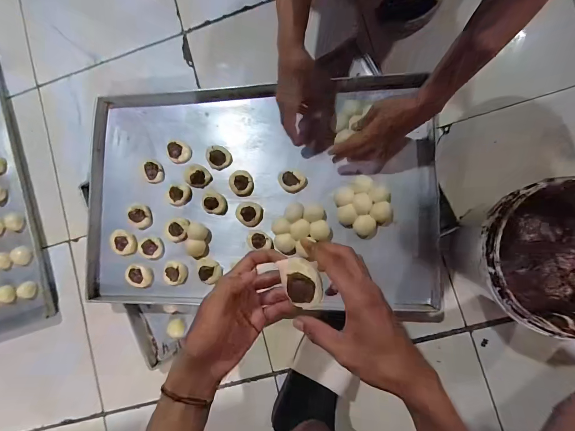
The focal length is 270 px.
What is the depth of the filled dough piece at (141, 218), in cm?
58.9
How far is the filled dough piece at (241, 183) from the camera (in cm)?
56.8
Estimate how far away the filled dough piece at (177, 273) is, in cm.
57.1
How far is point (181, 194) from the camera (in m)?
0.572
